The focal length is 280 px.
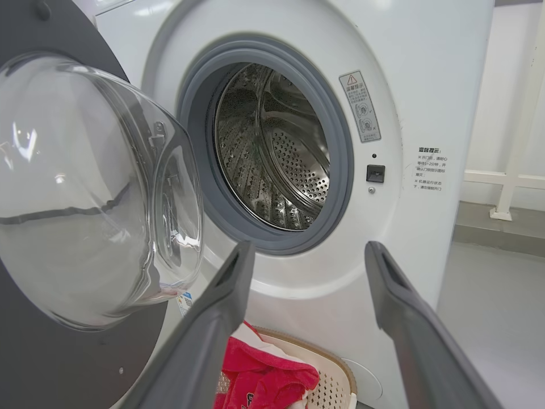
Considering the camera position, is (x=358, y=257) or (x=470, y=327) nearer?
(x=358, y=257)

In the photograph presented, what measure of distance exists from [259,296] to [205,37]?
428 millimetres

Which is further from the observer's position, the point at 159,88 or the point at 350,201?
the point at 159,88

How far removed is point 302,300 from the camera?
463 millimetres

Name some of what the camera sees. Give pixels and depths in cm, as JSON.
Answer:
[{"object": "grey rubber gasket", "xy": [340, 170], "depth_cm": 35.5}, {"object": "white railing", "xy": [533, 182], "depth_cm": 84.4}, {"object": "steel drum", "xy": [279, 153], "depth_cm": 76.2}]

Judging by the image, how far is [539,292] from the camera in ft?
2.335

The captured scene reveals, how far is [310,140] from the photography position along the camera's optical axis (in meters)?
0.723

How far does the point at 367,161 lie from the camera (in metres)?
0.335

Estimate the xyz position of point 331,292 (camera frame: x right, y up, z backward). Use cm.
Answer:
(9.0, -13.5, -42.2)

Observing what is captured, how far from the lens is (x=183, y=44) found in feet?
1.378

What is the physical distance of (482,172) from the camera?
92.0 cm

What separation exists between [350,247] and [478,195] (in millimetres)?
892

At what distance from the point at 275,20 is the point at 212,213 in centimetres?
33.5

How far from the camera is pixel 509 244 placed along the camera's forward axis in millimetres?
881

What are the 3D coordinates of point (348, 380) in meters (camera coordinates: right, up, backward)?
(0.116, -0.270, -0.418)

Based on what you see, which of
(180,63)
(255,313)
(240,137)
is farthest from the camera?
(240,137)

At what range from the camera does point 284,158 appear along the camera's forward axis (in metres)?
0.767

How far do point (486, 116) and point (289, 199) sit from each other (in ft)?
2.498
